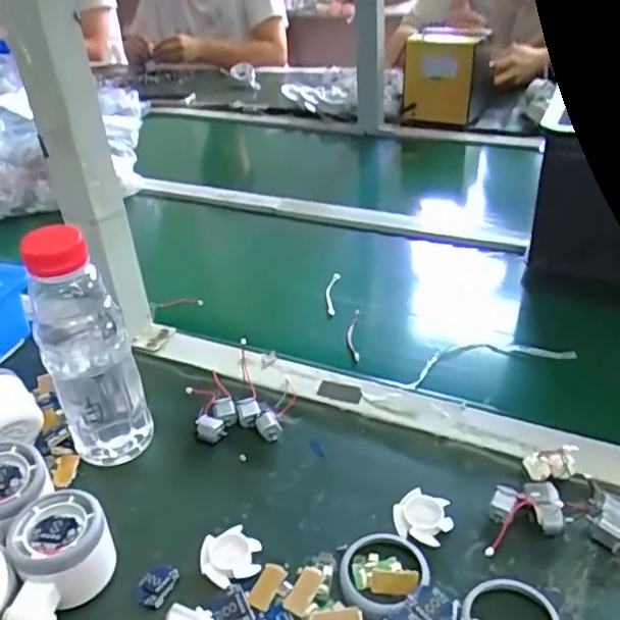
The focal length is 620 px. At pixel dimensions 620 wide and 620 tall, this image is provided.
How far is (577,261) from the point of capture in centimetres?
66.0

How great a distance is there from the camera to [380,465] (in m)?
0.489

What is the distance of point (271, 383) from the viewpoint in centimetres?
57.3

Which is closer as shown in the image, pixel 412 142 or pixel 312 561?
pixel 312 561

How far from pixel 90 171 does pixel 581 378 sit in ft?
1.840

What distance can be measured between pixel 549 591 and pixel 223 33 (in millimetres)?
1673

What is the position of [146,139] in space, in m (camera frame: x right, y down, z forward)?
(-0.349, -0.365, 1.319)

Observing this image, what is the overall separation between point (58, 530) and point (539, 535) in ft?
1.063

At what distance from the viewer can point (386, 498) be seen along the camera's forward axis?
46.2 centimetres

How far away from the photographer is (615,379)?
68.5cm

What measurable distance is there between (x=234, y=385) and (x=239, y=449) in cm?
7.2

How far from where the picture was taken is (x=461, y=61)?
1056 millimetres

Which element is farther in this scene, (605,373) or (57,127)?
(605,373)

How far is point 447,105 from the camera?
3.642 ft

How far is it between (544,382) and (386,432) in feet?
0.938

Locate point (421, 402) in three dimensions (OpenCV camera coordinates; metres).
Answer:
(0.097, 0.080, 0.538)

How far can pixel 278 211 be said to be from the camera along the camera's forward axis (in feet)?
2.966

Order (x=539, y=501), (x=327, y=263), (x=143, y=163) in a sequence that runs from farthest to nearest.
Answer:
(x=143, y=163) > (x=327, y=263) > (x=539, y=501)

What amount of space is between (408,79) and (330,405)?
2.519ft

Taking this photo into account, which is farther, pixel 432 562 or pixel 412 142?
pixel 412 142

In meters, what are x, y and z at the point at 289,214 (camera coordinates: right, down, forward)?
(-0.031, -0.140, 0.905)

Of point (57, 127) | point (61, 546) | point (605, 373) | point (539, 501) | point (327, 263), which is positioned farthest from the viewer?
point (327, 263)

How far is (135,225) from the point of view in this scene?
101.3 cm
